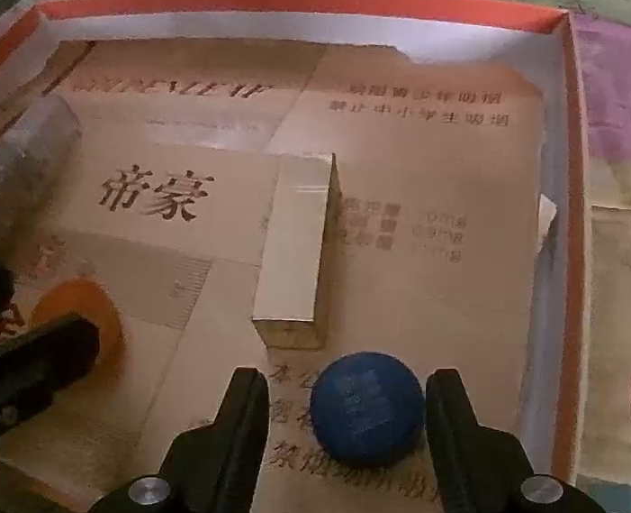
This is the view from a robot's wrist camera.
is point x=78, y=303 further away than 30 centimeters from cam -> no
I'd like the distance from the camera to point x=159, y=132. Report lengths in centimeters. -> Close to 22.9 centimeters.
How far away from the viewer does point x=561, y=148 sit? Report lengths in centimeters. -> Point x=561, y=148 sits about 17.9 centimeters away.
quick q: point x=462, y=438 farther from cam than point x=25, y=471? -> no
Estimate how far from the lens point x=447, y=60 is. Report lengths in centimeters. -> Point x=447, y=60 sits about 23.7 centimeters away.
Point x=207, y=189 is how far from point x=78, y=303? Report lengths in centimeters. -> That's roughly 6.4 centimeters.
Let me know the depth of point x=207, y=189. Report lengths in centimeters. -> Its depth is about 20.3 centimeters.
